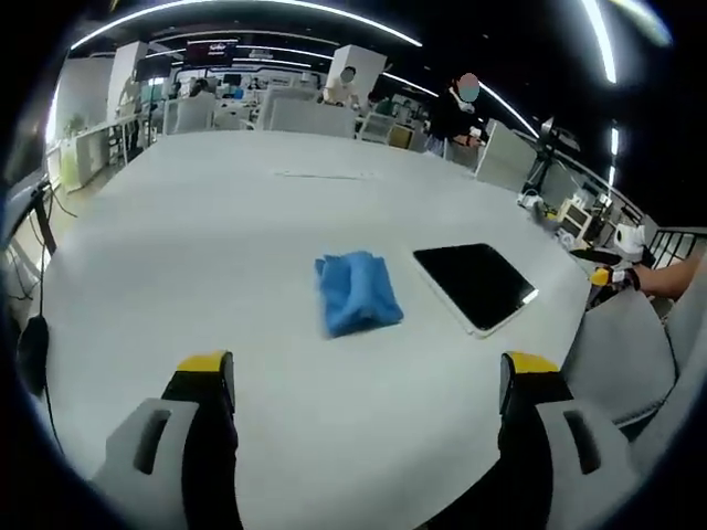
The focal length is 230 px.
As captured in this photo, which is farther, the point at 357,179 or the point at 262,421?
the point at 357,179

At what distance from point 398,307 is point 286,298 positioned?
0.394 feet

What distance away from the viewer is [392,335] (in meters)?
0.23

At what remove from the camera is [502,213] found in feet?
2.44

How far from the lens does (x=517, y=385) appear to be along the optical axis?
6.7cm

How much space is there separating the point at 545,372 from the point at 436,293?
0.23 meters

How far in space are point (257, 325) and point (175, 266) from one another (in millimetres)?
140

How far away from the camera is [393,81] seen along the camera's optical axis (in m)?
3.90

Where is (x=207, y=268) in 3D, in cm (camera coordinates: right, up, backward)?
(-18.2, -0.9, -22.9)

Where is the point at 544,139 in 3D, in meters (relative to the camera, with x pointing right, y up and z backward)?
(1.715, 1.153, -1.503)

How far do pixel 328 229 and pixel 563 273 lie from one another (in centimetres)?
66.4

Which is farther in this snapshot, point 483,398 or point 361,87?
point 361,87

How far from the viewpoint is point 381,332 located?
0.23m

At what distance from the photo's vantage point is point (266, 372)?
0.16 meters

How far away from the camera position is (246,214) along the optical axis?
33.5cm

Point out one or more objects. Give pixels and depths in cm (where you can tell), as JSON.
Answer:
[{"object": "white table", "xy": [199, 232], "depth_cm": 27.2}, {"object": "crumpled blue cleaning cloth", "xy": [357, 293], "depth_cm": 23.6}, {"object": "dark rectangular mirror", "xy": [474, 285]}, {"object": "long thin strip", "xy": [325, 175], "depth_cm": 55.4}]

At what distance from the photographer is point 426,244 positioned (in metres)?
0.39

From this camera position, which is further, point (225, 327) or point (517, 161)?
point (517, 161)
